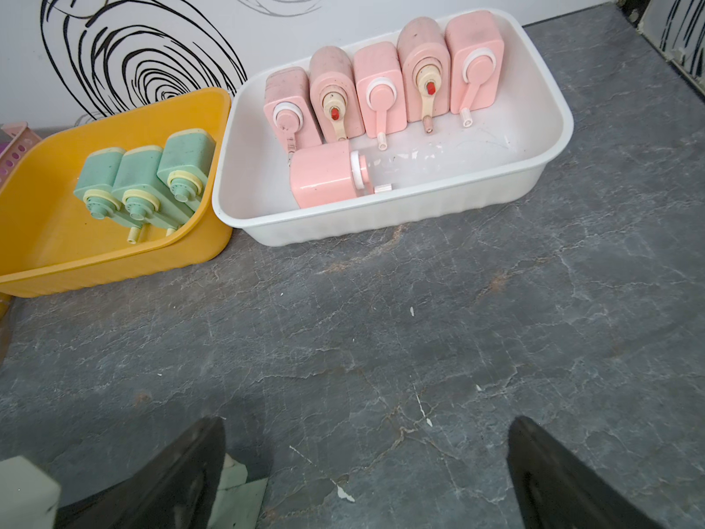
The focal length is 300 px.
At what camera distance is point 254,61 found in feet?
1.662

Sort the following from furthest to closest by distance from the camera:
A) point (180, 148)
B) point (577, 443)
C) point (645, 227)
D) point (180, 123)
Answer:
point (180, 123) → point (180, 148) → point (645, 227) → point (577, 443)

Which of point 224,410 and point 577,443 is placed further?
point 224,410

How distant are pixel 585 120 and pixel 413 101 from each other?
19.8 cm

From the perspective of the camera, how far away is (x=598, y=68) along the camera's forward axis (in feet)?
1.163

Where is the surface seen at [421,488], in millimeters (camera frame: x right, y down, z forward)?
(53, 159, 224)

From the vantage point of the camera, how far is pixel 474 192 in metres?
0.270

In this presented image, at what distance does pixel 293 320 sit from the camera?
31.3cm

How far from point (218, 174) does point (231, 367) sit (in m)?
0.193

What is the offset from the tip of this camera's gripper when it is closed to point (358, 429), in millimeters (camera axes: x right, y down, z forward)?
(1, 81, 157)

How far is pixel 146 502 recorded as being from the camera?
66mm

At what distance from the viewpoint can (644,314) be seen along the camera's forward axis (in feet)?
0.766

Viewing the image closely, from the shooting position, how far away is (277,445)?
0.264 metres

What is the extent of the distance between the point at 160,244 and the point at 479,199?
321 millimetres

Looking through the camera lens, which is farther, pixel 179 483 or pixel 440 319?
pixel 440 319

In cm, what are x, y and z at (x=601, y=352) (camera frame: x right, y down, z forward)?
(20.1, 6.6, 23.1)

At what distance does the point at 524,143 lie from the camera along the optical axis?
322 mm

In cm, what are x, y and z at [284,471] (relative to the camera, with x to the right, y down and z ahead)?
(-5.7, 16.4, 25.3)

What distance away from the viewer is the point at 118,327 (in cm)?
36.9

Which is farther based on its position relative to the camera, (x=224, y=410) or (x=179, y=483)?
(x=224, y=410)

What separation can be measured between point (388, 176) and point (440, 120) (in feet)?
0.333

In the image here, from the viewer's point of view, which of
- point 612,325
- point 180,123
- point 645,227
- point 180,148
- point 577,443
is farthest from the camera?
point 180,123

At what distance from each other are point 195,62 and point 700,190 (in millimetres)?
687

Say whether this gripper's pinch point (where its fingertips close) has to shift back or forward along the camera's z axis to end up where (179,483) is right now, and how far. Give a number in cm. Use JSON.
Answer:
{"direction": "back", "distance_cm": 1.9}

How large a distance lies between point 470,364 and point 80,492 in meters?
0.381

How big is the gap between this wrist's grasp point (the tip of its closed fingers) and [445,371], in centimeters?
18.0

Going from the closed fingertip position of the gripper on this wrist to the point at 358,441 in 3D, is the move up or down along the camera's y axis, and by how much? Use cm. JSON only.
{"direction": "down", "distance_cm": 8.8}
